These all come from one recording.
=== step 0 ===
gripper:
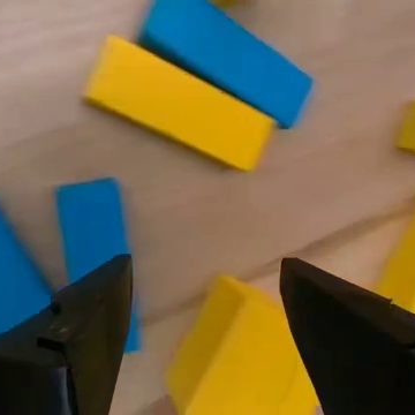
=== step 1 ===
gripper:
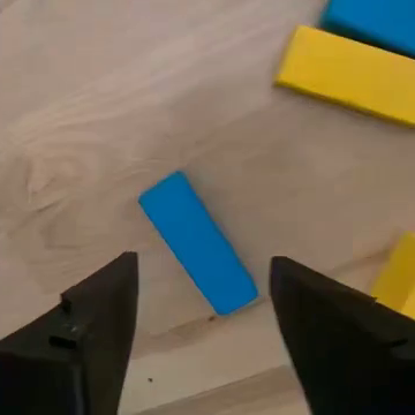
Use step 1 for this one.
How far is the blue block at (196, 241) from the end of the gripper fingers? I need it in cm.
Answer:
7.3 cm.
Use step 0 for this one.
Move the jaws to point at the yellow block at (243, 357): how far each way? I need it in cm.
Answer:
Right 2.1 cm, down 6.0 cm.
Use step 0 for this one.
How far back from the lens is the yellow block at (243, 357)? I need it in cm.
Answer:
16.1 cm.
